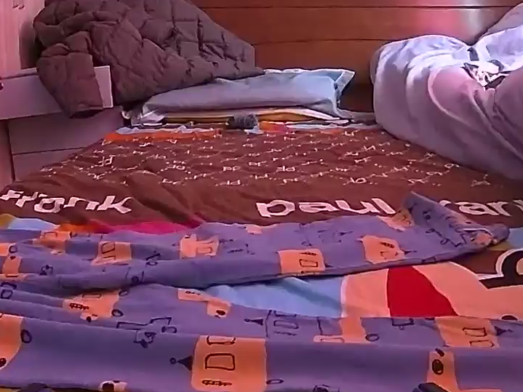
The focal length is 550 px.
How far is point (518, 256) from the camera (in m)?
0.50
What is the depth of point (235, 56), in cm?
181.5
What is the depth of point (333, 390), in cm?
28.2
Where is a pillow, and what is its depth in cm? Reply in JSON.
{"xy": [313, 92], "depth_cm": 161.6}
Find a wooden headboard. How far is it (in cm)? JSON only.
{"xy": [305, 16], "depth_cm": 185.8}
